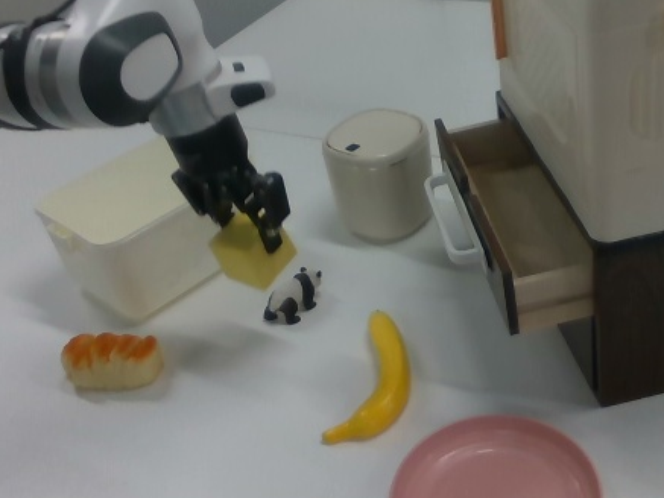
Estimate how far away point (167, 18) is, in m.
0.83
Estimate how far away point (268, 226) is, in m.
0.98
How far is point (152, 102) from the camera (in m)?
0.81
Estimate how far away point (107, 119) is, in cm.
78.2
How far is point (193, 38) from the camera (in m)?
0.86
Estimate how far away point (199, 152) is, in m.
0.91
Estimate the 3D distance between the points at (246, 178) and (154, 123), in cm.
10.8
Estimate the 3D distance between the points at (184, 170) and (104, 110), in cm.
17.3
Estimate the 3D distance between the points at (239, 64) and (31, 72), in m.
0.20
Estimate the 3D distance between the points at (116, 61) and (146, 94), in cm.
4.1
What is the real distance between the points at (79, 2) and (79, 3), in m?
0.002
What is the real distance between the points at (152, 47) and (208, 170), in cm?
16.8
